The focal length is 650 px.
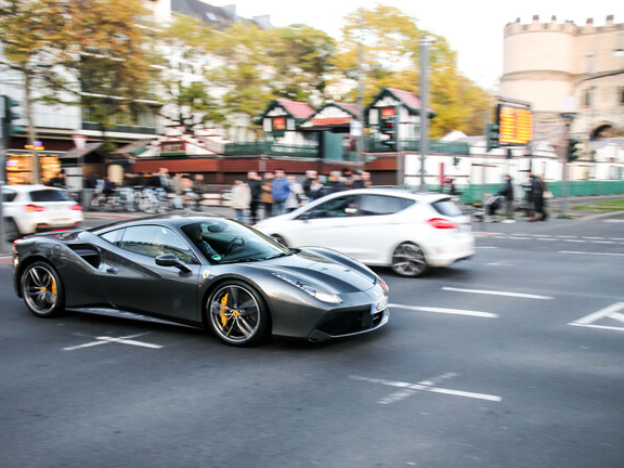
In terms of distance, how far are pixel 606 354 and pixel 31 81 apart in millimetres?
34108

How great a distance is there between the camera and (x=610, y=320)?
299 inches

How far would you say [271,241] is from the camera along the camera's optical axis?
295 inches

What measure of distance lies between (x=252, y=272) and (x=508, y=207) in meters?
20.8

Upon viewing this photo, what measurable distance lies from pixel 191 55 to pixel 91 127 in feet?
41.4

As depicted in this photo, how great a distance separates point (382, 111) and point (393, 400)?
37634 mm

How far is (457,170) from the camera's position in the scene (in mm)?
41502

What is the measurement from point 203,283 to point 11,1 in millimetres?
23910

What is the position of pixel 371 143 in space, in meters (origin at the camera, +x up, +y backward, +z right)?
(5.73, -41.07, 3.74)

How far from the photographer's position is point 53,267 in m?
7.42

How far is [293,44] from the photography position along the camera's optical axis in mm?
50894

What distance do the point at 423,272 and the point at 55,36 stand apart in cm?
2079

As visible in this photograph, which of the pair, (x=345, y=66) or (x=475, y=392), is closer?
(x=475, y=392)

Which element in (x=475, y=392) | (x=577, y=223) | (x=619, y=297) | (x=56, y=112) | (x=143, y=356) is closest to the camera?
(x=475, y=392)

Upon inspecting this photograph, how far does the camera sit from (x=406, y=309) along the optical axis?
822 cm

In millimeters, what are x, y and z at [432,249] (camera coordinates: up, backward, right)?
(-258, -10661, 1983)

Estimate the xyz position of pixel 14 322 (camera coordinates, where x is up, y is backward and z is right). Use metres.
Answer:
(-1.03, -7.50, -3.46)

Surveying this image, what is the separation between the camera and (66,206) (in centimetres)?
1669

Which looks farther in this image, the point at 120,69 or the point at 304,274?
the point at 120,69

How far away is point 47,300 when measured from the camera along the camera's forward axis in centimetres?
759

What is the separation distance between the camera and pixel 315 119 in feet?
147

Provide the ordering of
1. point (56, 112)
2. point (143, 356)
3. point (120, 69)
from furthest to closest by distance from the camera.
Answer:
point (56, 112) > point (120, 69) > point (143, 356)

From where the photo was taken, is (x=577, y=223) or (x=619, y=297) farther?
(x=577, y=223)
